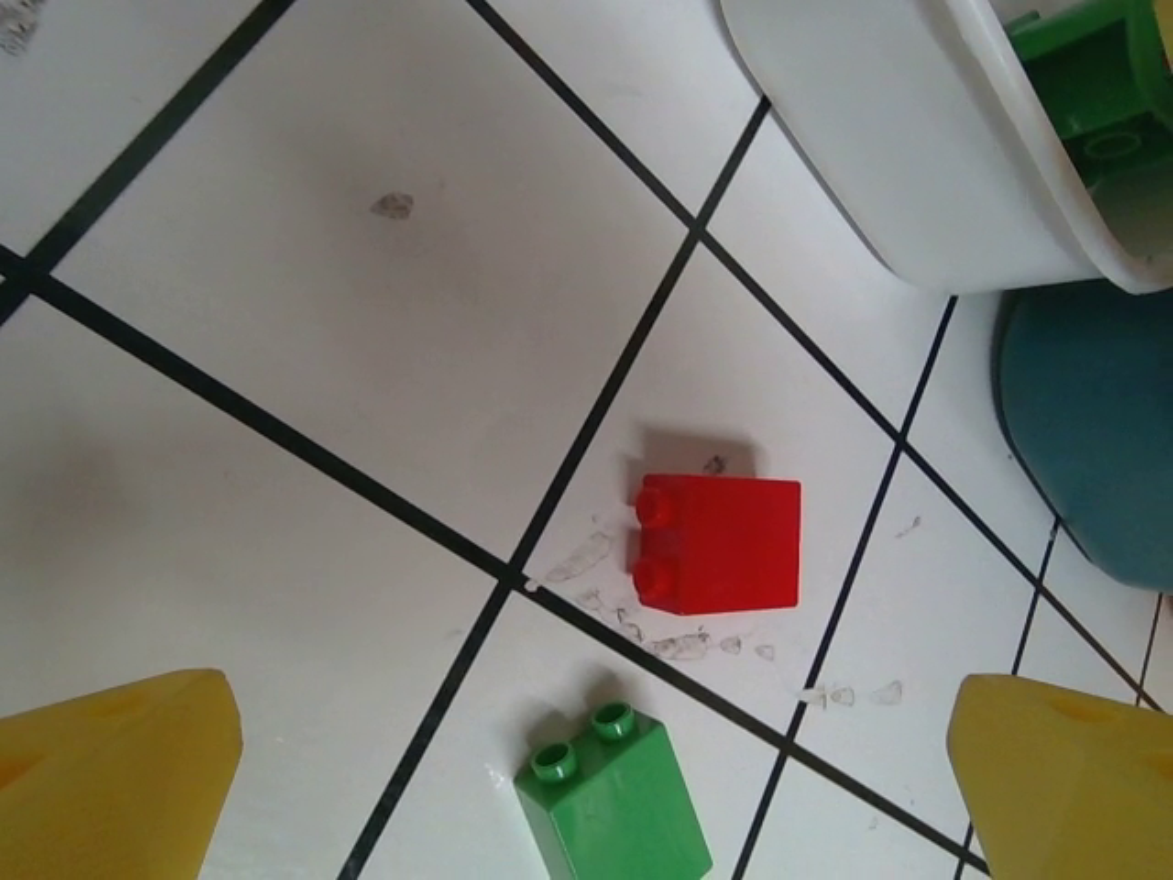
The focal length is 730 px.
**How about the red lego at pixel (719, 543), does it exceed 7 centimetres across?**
No.

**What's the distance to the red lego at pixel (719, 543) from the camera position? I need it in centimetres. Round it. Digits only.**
17

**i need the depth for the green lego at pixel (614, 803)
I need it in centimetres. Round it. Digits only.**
15

